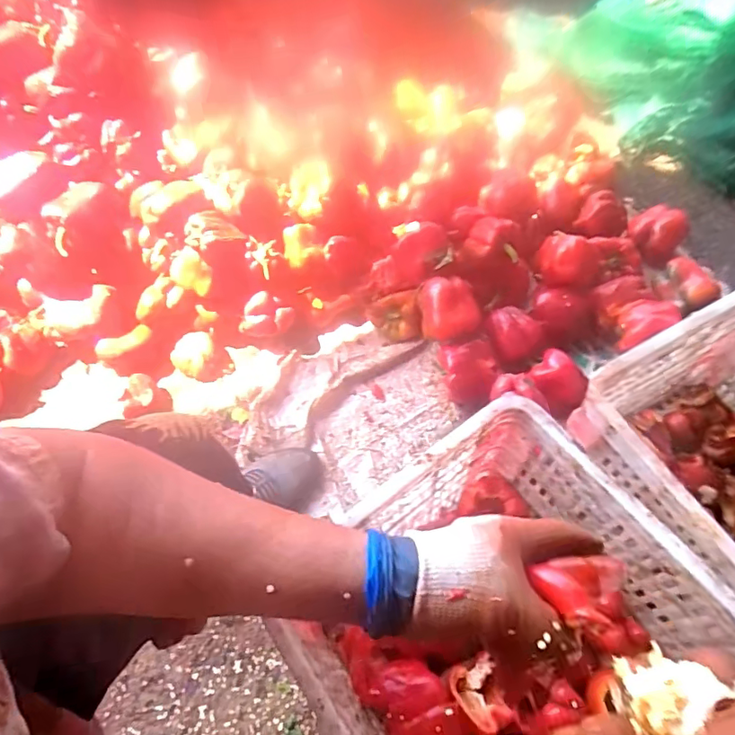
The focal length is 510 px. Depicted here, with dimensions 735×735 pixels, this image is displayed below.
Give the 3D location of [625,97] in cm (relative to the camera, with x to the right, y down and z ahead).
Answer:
(57.1, -59.7, 113.7)

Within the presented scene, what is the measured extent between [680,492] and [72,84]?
3.593ft

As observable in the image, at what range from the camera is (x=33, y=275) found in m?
0.867

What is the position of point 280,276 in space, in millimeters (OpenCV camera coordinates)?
(-149, -157, 884)

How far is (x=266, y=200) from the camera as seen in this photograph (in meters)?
0.831

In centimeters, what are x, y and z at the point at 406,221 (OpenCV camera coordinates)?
(6.8, -25.5, 89.9)

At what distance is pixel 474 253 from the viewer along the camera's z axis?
0.884 meters

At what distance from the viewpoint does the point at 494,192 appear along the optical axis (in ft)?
3.019

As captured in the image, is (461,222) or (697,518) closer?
(697,518)

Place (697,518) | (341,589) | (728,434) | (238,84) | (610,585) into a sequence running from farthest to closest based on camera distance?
(238,84) > (728,434) > (697,518) > (610,585) > (341,589)

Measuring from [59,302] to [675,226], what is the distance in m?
1.101

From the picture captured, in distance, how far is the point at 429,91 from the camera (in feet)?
3.448

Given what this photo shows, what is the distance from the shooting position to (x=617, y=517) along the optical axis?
0.518 meters

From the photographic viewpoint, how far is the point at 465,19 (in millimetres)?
975

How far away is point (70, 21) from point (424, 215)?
2.210 feet

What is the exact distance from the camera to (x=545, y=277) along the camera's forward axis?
875mm

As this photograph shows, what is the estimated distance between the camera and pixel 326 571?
291 millimetres

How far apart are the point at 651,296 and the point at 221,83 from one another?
84.0 centimetres

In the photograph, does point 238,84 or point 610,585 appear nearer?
point 610,585

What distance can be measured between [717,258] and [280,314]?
86.3 cm

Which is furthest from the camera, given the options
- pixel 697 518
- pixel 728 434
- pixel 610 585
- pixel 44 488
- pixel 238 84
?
pixel 238 84

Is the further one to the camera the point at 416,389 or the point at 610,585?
the point at 416,389

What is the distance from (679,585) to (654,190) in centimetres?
89.3
